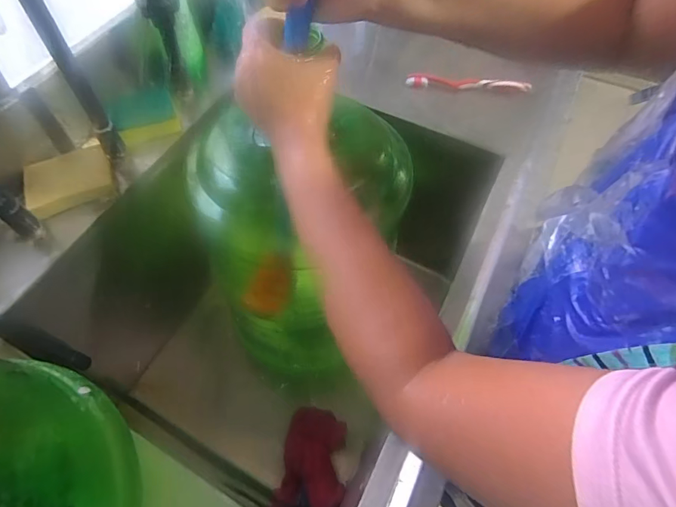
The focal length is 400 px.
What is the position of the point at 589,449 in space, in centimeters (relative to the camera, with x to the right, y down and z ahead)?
(9.9, 7.8, 16.6)

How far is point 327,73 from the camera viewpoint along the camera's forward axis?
0.33 metres

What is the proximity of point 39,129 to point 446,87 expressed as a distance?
57.9 cm

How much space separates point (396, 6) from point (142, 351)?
0.68m

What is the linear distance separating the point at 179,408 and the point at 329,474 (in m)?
0.29

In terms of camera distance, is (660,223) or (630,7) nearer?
(660,223)

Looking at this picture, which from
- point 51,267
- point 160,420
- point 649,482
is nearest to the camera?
point 649,482

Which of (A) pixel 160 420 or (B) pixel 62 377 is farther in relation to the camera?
(A) pixel 160 420

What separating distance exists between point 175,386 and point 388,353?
1.952 ft

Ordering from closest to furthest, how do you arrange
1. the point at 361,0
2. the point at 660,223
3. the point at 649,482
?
the point at 649,482 < the point at 660,223 < the point at 361,0

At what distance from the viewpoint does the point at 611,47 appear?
13.15 inches

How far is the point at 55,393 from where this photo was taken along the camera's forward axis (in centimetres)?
29.6

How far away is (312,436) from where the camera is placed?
646mm

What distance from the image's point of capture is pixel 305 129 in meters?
0.33

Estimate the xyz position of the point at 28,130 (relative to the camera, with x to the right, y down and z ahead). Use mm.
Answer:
(-392, -155, 483)

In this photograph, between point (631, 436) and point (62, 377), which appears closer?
point (631, 436)

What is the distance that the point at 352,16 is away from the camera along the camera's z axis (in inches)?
12.25

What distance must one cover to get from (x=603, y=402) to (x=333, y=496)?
53.8 cm

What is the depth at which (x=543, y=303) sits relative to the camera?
271mm

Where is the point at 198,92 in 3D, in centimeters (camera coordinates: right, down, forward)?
(-22.3, -25.5, 62.4)

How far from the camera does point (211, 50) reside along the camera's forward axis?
630 mm

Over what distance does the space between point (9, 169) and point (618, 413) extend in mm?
646

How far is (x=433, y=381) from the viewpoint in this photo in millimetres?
250
